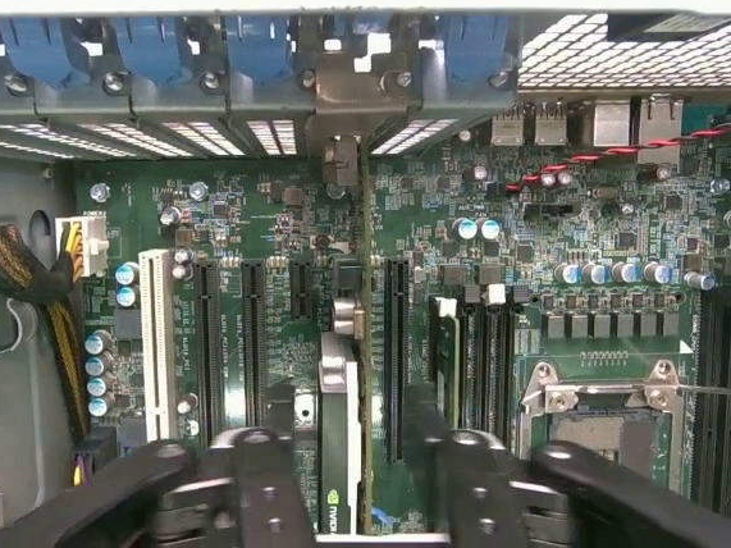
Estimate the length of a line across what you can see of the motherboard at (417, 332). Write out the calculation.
Actual span ≈ 27.2 cm
Edges: (86, 349), (699, 319)
Apparent span = √((699 - 86)² + (349 - 319)²) = 614 px
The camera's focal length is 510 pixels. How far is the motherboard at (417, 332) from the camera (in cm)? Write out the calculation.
Distance = focal length · actual span / apparent span = 510 · 27.2 / 614 = 22.6 cm
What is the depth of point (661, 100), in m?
0.189
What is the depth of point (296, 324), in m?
0.221
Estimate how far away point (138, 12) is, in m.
0.066
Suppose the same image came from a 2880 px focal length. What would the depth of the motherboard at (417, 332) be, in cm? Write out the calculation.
Distance = focal length · actual span / apparent span = 2880 · 27.2 / 614 = 127.6 cm
